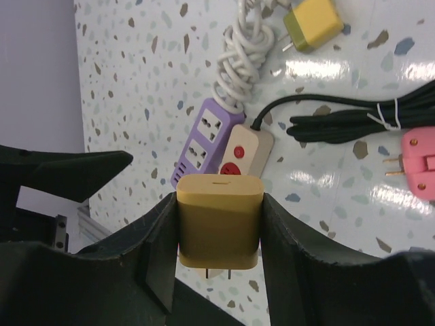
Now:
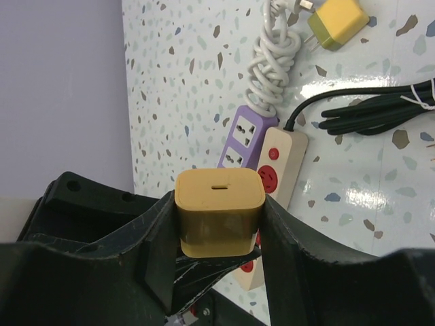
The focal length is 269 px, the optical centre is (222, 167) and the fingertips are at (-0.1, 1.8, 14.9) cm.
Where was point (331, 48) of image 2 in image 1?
[304, 51]
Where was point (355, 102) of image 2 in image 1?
[323, 109]
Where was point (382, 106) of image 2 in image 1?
[349, 121]
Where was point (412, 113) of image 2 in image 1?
[375, 130]
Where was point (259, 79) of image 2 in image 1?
[228, 73]
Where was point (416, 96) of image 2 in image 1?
[380, 115]
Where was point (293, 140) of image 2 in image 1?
[260, 140]
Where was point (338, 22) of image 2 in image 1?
[314, 26]
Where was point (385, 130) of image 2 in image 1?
[348, 140]
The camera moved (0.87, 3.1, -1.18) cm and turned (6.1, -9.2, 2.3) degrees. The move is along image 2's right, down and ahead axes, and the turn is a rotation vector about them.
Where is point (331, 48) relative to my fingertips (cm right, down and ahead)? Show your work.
Same point in image 1: (304, 51)
Lens distortion: small
Corrected for the turn = (304, 51) rotated by (-6.1, 9.2, -2.3) degrees = (345, 74)
Parallax in y = 74 - 48 = 26 px
Pixels from centre = 74 - 167 = -93 px
Depth = (focal length * move down - pixels from centre * move ahead) / parallax = (269 * 3.1 - (-93) * (-1.18)) / 26 = (833.9 - 109.74) / 26 = 724.16 / 26 = 27.9 cm
Right of the camera ~ 11.4 cm
Down from the camera ~ -12.5 cm
Offset = (right, down, depth) - fingertips = (11.4, -12.5, 27.9) - (-0.1, 1.8, 14.9) = (11.5, -14.3, 13.0) cm
Between the fingers? no
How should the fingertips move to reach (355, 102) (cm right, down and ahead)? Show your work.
Same point in image 1: (323, 109)
Lens distortion: small
Corrected for the turn = (323, 109) rotated by (-6.1, 9.2, -2.3) degrees = (371, 130)
Parallax in y = 130 - 102 = 28 px
Pixels from centre = 130 - 167 = -37 px
Depth = (focal length * move down - pixels from centre * move ahead) / parallax = (269 * 3.1 - (-37) * (-1.18)) / 28 = (833.9 - 43.66) / 28 = 790.24 / 28 = 28.2 cm
Right of the camera ~ 14.1 cm
Down from the camera ~ -6.9 cm
Offset = (right, down, depth) - fingertips = (14.1, -6.9, 28.2) - (-0.1, 1.8, 14.9) = (14.2, -8.7, 13.3) cm
Between the fingers? no
